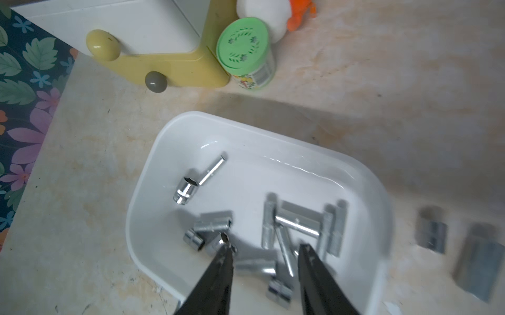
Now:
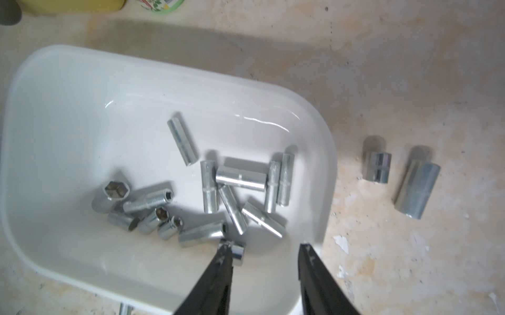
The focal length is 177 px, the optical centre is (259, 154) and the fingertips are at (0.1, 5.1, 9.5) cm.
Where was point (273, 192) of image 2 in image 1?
[325, 240]
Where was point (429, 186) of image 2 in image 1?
[493, 266]
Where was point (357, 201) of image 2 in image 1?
[411, 268]
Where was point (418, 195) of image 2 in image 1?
[481, 274]
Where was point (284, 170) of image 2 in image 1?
[337, 222]
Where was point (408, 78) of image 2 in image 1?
[460, 157]
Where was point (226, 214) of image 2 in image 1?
[279, 253]
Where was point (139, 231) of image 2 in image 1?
[207, 253]
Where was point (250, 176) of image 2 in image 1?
[306, 222]
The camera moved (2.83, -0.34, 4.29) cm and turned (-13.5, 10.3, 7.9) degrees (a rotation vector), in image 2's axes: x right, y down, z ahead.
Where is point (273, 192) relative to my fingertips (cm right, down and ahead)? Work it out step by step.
Same point in image 1: (325, 240)
Lens distortion: small
Without the rotation = (325, 240) rotated by (13.5, -10.3, -7.9) degrees = (294, 184)
Shift in x = 294 - 273 = 21 px
Pixels from centre = 294 - 259 = 35 px
Depth = (focal length · move right - pixels from centre · move ahead) / shift = (177 · 2.83 - 35 · 4.29) / 21 = (500.91 - 150.15) / 21 = 350.76 / 21 = 16.7 cm
Right of the camera ≈ 1.3 cm
Down from the camera ≈ 3.3 cm
Offset = (right, down, depth) - fingertips = (1.3, 3.3, 16.7) - (0.1, 5.1, 9.5) = (1.2, -1.8, 7.2) cm
If I closed now, would that point be between the fingertips? no
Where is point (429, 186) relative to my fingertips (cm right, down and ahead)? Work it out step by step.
Same point in image 1: (493, 266)
Lens distortion: small, but non-square pixels can throw off triangulation
Depth by eye ≈ 14.8 cm
Right of the camera ≈ 14.2 cm
Down from the camera ≈ 2.5 cm
Offset = (right, down, depth) - fingertips = (14.2, 2.5, 14.8) - (0.1, 5.1, 9.5) = (14.1, -2.6, 5.3) cm
If I closed now, would that point be between the fingertips? no
